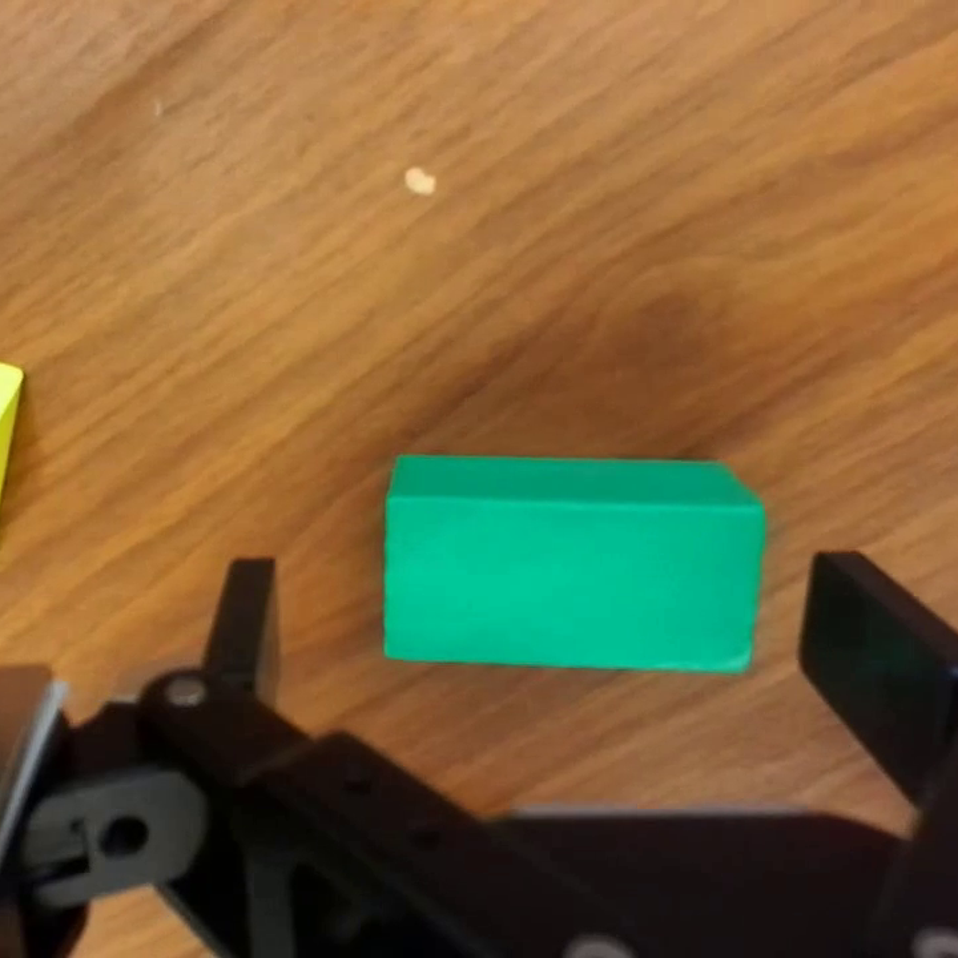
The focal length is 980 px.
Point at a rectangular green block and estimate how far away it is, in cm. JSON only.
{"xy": [574, 563], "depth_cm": 15.7}
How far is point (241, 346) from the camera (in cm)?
18.6
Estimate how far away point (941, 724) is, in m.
0.126
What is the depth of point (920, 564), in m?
0.188
